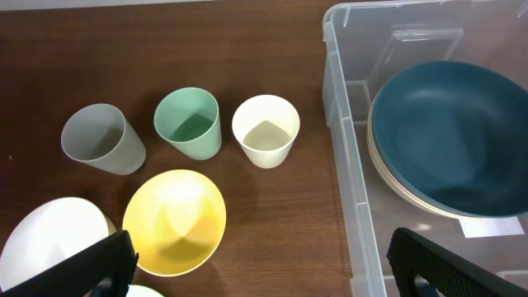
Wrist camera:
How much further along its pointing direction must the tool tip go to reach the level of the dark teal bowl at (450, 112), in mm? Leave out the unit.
274
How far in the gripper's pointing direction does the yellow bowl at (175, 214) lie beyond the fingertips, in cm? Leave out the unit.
20.6
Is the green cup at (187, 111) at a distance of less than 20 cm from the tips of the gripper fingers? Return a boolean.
false
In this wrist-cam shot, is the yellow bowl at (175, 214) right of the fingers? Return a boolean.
false
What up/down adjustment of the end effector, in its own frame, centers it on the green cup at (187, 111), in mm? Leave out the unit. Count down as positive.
42
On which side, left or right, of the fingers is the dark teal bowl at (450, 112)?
right
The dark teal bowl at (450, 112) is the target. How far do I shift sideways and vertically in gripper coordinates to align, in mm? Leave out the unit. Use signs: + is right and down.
(250, 41)
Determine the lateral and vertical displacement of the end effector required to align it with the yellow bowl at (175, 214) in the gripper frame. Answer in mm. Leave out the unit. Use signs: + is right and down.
(-118, 159)
